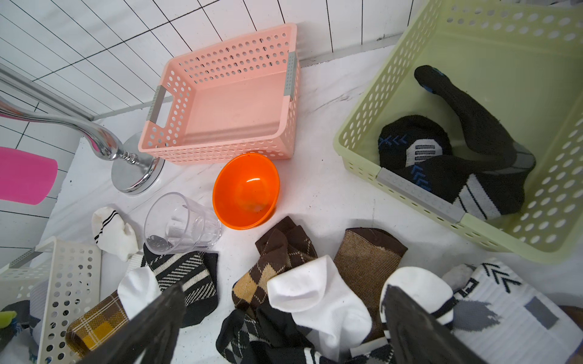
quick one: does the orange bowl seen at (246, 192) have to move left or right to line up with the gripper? right
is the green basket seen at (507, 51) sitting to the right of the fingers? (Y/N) Y
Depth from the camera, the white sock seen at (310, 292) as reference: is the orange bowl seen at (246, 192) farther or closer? farther
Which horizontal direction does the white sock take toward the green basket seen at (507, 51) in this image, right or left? right
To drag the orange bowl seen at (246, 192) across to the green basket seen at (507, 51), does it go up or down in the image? up
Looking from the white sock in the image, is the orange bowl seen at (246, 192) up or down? up
